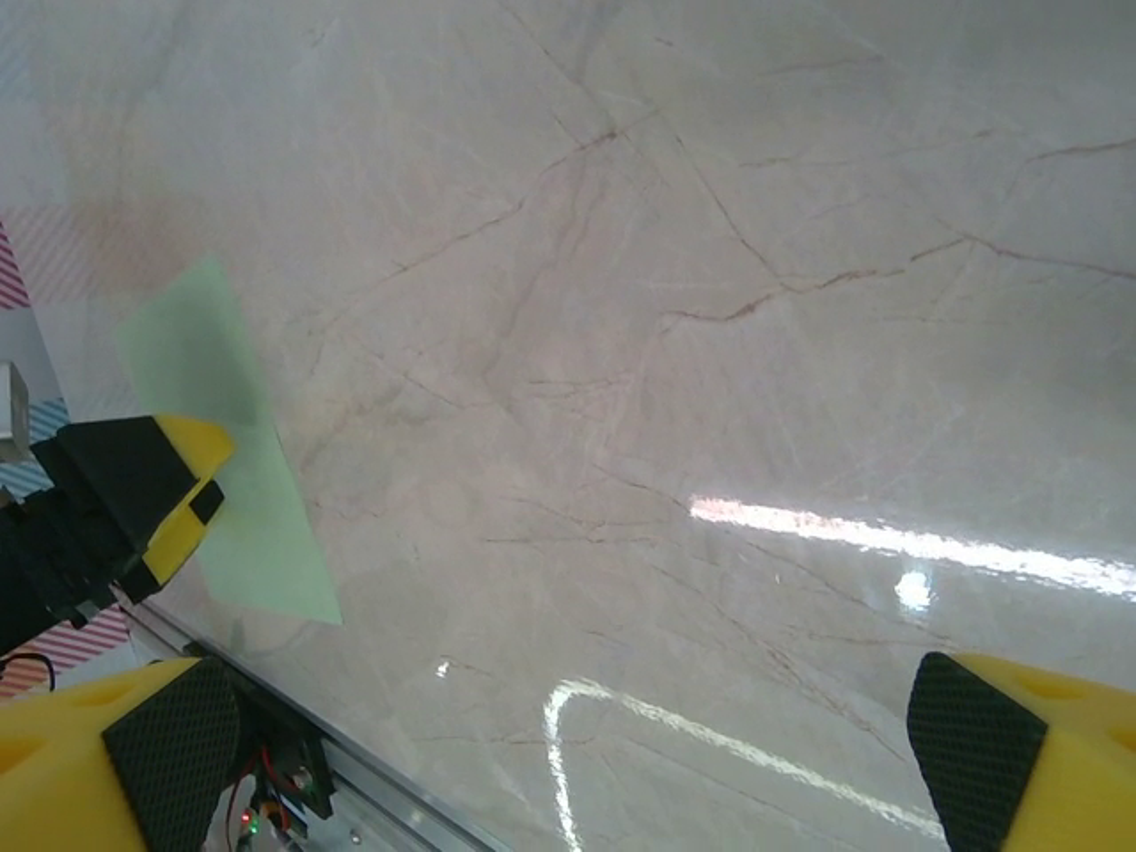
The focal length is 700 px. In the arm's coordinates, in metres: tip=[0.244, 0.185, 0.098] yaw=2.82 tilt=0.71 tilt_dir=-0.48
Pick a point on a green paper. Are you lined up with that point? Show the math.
Green paper: pixel (187, 354)
Spot straight below the gripper: (827, 474)
Gap right in the picture ~ -0.359 m
Gap up in the picture ~ -0.028 m (measured parallel to the ground, though from here the point appears above the landing spot)
Picture right, in the arm's axes = (cos(yaw), sin(yaw)) = (cos(2.82), sin(2.82)) = (-0.949, 0.316)
Picture up, in the arm's axes = (-sin(yaw), cos(yaw)) = (-0.316, -0.949)
Move = gap right * picture right + gap up * picture up = -0.359 * (-0.949, 0.316) + (-0.028) * (-0.316, -0.949) = (0.350, -0.087) m
Goal = tip + move = (0.244, 0.185) + (0.350, -0.087) = (0.594, 0.098) m
Length of the move = sqrt(0.350**2 + (-0.087)**2) = 0.361 m
Lined up (within 0.02 m)? 0.361 >= 0.02, so no
